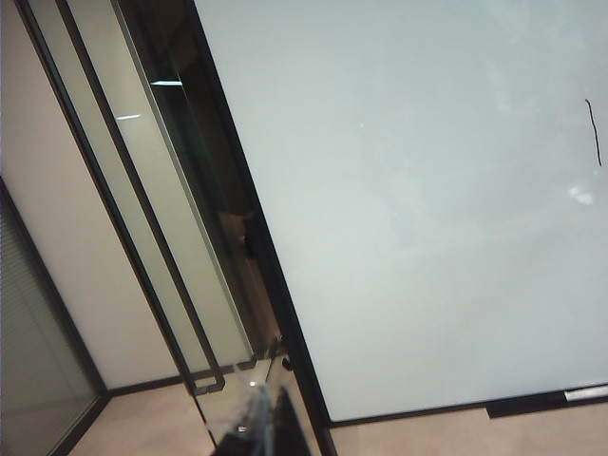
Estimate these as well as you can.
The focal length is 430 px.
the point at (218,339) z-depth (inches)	97.2
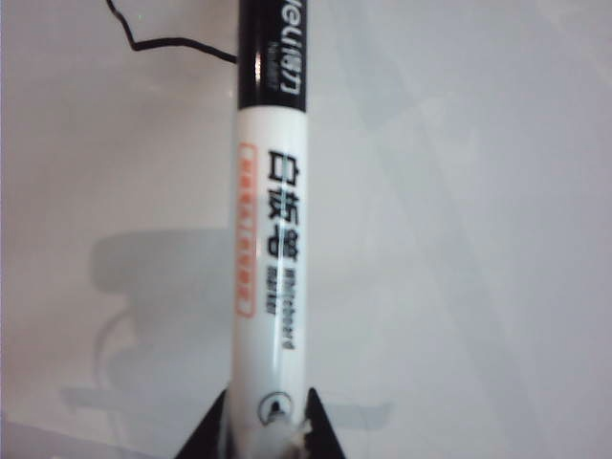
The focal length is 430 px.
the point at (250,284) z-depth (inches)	3.4
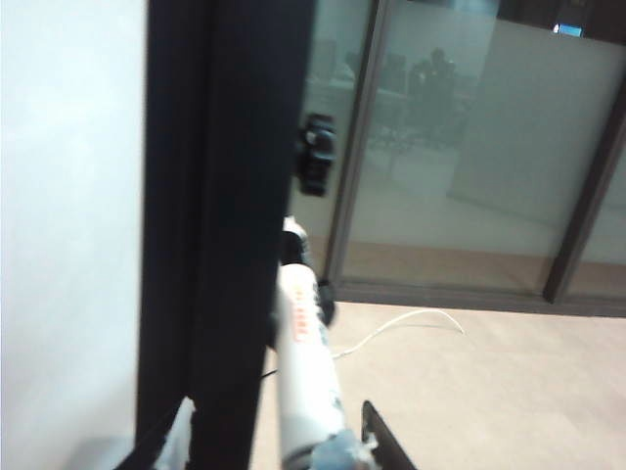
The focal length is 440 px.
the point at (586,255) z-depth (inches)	77.6
